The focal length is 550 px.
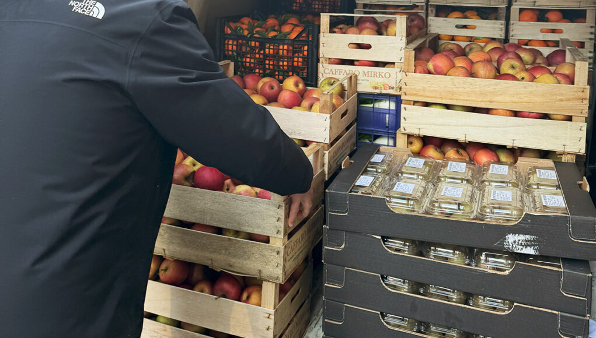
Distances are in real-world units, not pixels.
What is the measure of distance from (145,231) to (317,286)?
143 centimetres

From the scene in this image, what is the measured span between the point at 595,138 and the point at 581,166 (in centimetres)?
73

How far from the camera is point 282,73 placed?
3209mm

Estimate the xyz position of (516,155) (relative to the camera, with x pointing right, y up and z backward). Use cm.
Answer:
(105, 6, -262)

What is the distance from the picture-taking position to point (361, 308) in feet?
6.77

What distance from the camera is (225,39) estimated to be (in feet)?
11.0

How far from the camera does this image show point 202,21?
3547 millimetres

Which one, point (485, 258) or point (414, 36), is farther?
point (414, 36)

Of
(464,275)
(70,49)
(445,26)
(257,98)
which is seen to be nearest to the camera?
(70,49)

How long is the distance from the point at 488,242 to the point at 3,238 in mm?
1444

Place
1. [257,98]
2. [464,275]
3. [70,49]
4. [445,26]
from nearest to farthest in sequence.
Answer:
[70,49] < [464,275] < [257,98] < [445,26]

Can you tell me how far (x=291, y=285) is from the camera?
2.37m

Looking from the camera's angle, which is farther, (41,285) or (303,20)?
(303,20)

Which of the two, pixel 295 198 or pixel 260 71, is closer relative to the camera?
pixel 295 198

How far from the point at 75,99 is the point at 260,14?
316cm

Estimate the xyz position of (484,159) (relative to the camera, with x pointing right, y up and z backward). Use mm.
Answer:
(873, 45, -2551)

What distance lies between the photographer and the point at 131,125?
4.34ft

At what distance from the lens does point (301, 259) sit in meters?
2.29

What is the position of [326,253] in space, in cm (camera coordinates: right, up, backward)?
(11, -32, -207)

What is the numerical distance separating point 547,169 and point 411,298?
84 cm

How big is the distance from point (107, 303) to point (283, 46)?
2.09 metres

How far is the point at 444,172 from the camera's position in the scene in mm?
2234

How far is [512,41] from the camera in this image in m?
3.51
